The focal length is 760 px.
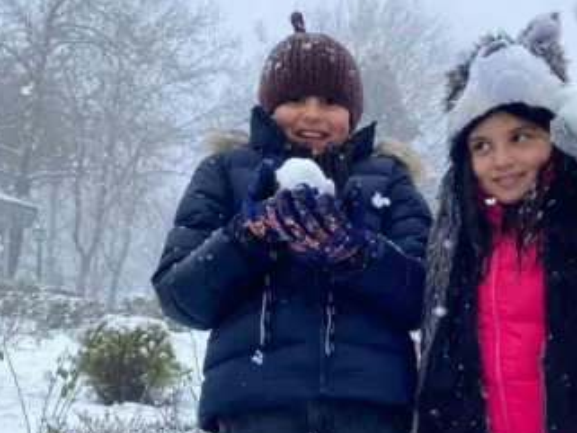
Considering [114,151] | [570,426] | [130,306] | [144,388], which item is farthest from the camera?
[114,151]

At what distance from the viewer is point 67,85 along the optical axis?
26016 mm

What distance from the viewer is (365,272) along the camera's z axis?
1.83 m

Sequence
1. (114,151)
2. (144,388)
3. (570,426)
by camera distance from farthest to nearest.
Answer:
(114,151) > (144,388) > (570,426)

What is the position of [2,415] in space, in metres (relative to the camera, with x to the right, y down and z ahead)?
(-2.48, 1.76, 7.00)

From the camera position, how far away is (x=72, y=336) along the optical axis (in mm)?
14177

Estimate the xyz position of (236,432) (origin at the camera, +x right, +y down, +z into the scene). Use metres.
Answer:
(-0.12, 0.52, 1.86)

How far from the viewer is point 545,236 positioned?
74.9 inches

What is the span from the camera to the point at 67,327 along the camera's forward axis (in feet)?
53.4

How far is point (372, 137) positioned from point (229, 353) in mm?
740

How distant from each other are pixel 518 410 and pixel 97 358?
6.51 metres

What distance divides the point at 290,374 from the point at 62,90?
25886mm

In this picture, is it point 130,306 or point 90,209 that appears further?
point 90,209

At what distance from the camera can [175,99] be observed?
1057 inches

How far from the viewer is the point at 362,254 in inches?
69.9

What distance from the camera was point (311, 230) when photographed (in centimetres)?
168

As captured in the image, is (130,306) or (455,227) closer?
(455,227)

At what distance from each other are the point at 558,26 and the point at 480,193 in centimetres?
50

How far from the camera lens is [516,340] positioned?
190 centimetres

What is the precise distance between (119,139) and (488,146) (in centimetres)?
2519

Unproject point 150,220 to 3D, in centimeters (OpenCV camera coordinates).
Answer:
(-482, 17, 2813)

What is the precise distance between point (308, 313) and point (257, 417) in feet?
0.91
